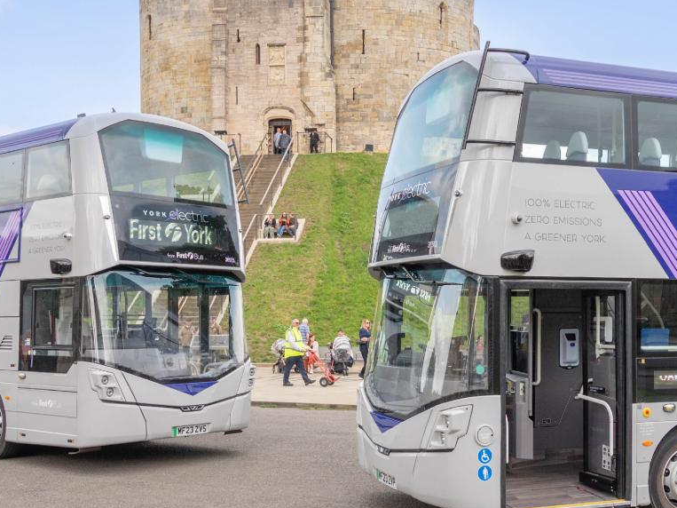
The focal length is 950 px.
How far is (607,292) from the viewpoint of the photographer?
792 cm

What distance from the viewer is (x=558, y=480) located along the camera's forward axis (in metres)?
8.19

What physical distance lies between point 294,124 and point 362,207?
1813 centimetres

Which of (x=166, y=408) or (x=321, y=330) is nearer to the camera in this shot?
(x=166, y=408)

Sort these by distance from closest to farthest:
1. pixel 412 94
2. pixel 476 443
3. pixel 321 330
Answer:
pixel 476 443 → pixel 412 94 → pixel 321 330

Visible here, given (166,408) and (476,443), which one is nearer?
(476,443)

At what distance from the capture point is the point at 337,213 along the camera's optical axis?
37650mm

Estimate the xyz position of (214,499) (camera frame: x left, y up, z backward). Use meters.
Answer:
(1.20, -2.38, -9.31)

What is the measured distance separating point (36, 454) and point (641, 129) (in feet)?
29.6

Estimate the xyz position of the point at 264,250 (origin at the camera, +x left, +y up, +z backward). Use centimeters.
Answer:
(249, 14, -3271)

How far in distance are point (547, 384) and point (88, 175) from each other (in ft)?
19.0

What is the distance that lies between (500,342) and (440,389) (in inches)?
24.1

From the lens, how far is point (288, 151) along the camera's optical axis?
2079 inches

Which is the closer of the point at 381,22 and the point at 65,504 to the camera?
the point at 65,504

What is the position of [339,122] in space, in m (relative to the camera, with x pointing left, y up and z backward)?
(-0.08, 7.96, -57.57)

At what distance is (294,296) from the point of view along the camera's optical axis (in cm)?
2924

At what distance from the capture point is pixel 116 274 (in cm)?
1116

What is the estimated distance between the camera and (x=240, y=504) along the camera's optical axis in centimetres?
897

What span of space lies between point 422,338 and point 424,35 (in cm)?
5125

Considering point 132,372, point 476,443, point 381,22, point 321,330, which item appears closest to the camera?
point 476,443

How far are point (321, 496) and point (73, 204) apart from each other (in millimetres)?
4626

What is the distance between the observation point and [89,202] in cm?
1117

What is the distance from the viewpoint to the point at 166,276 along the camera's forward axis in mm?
11535
